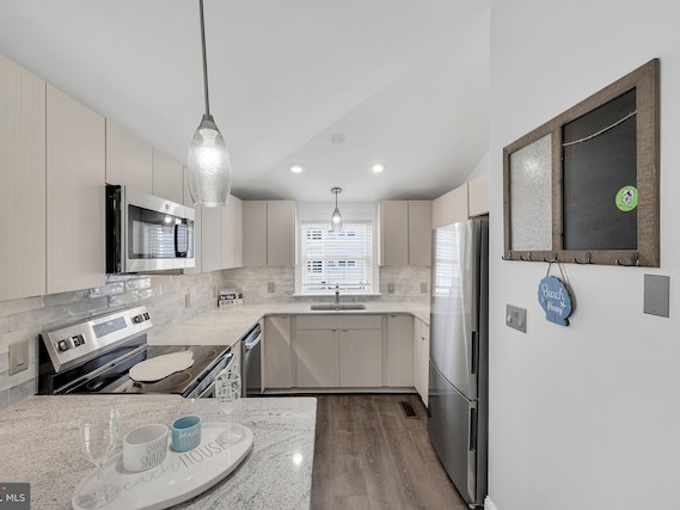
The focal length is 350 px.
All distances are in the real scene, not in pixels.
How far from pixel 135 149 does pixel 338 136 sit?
5.65ft

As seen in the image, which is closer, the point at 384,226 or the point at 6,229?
the point at 6,229

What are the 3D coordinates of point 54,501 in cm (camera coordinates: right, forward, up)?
(-70, 83, -60)

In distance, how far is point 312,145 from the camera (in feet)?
10.3

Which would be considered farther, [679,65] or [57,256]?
[57,256]

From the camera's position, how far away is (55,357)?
1.49 metres

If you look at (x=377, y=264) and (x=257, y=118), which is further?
(x=377, y=264)

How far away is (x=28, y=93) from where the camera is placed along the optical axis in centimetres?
107

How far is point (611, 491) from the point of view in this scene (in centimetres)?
108

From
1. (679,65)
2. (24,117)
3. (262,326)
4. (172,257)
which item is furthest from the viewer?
(262,326)

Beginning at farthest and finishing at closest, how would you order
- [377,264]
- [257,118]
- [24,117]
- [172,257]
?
[377,264] > [257,118] > [172,257] > [24,117]

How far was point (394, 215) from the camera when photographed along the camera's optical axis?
393 cm

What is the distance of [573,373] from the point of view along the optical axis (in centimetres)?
125

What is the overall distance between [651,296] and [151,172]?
2.12m

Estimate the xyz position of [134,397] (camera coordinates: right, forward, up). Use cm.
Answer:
(-88, 147, -61)

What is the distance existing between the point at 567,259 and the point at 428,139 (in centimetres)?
207

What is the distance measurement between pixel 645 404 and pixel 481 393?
3.59 feet

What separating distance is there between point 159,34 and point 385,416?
124 inches

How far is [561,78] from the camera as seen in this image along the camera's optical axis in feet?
4.34

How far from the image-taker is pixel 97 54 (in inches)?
54.5

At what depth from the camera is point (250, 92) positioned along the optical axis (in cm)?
192

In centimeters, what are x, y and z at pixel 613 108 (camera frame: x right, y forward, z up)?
(83, 108, 45)

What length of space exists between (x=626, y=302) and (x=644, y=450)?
1.32ft
